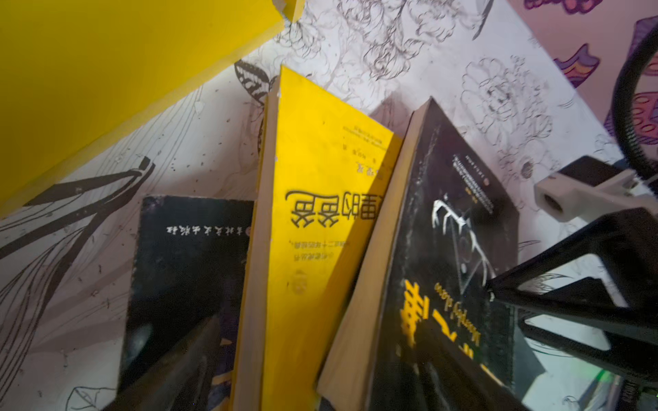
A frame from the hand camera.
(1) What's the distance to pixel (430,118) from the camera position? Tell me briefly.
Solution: Roughly 18 centimeters from the viewpoint.
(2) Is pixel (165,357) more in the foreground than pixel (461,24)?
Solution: Yep
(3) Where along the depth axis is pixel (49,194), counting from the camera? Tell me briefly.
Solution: About 14 centimeters.
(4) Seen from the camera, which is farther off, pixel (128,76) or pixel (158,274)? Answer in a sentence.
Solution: Pixel (128,76) is further.
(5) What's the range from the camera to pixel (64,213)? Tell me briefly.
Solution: Maybe 14 centimeters.
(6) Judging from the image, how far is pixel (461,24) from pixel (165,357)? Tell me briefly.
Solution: Around 39 centimeters.
